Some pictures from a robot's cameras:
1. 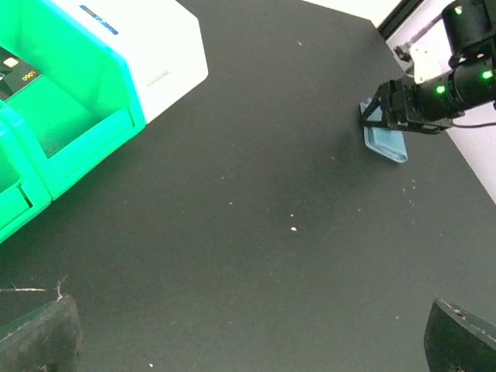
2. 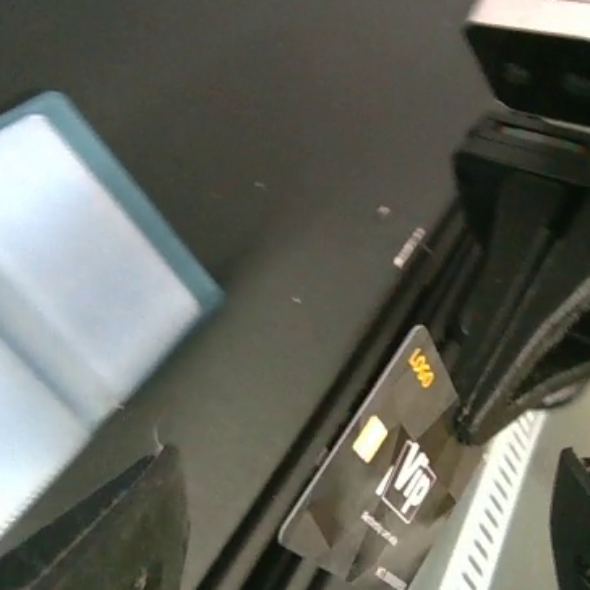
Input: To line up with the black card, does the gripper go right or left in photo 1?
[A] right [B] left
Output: [B] left
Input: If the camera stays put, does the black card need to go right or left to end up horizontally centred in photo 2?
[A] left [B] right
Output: [A] left
